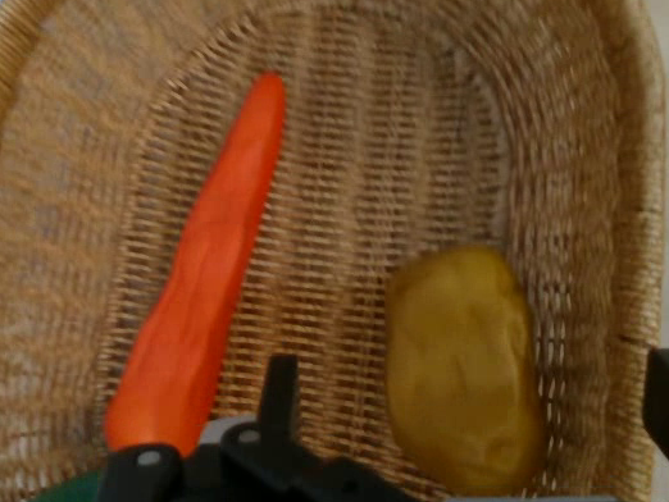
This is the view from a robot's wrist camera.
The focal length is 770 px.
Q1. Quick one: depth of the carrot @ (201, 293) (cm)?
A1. 31.2 cm

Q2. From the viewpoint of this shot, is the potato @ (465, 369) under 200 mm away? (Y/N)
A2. N

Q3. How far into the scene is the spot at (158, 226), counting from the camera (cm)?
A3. 35.0 cm

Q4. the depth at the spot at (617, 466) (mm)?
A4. 251 mm

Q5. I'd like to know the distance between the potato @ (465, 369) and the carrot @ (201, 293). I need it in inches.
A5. 4.3 in

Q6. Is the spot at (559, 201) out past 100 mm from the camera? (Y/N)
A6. Y

